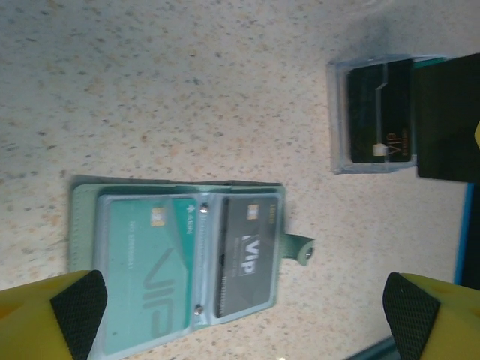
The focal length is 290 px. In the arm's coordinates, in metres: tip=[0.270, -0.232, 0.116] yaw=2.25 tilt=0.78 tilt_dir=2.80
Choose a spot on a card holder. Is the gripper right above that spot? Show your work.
Card holder: at (84, 225)
Going straight down, the gripper lands at: (138, 228)
Offset right in the image ≈ -0.026 m
Offset up in the image ≈ 0.004 m
Image right, in the arm's axes = (cos(yaw), sin(yaw)) = (cos(2.25), sin(2.25)) = (-0.628, 0.778)
Image up, in the arm's axes = (-sin(yaw), cos(yaw)) = (-0.778, -0.628)
Move = offset right × image right + offset up × image up = -0.026 × (-0.628, 0.778) + 0.004 × (-0.778, -0.628) = (0.013, -0.023) m
Target = tip + move = (0.270, -0.232) + (0.013, -0.023) = (0.283, -0.255) m
Distance to move = √(0.013² + (-0.023)²) = 0.026 m
Lined up (within 0.02 m)? 0.026 ≥ 0.02, so no
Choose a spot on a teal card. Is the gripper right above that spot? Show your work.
Teal card: at (142, 262)
Going straight down, the gripper lands at: (138, 228)
Offset right in the image ≈ 0.002 m
Offset up in the image ≈ -0.021 m
Image right, in the arm's axes = (cos(yaw), sin(yaw)) = (cos(2.25), sin(2.25)) = (-0.628, 0.778)
Image up, in the arm's axes = (-sin(yaw), cos(yaw)) = (-0.778, -0.628)
Move = offset right × image right + offset up × image up = 0.002 × (-0.628, 0.778) + (-0.021) × (-0.778, -0.628) = (0.015, 0.015) m
Target = tip + move = (0.270, -0.232) + (0.015, 0.015) = (0.285, -0.217) m
Distance to move = √(0.015² + 0.015²) = 0.021 m
Lined up (within 0.02 m)? 0.021 ≥ 0.02, so no
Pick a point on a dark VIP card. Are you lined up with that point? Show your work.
Dark VIP card: at (243, 259)
Going straight down, the gripper lands at: (138, 228)
Offset right in the image ≈ 0.076 m
Offset up in the image ≈ -0.036 m
Image right, in the arm's axes = (cos(yaw), sin(yaw)) = (cos(2.25), sin(2.25)) = (-0.628, 0.778)
Image up, in the arm's axes = (-sin(yaw), cos(yaw)) = (-0.778, -0.628)
Move = offset right × image right + offset up × image up = 0.076 × (-0.628, 0.778) + (-0.036) × (-0.778, -0.628) = (-0.020, 0.082) m
Target = tip + move = (0.270, -0.232) + (-0.020, 0.082) = (0.250, -0.150) m
Distance to move = √((-0.020)² + 0.082²) = 0.084 m
Lined up (within 0.02 m)? 0.084 ≥ 0.02, so no
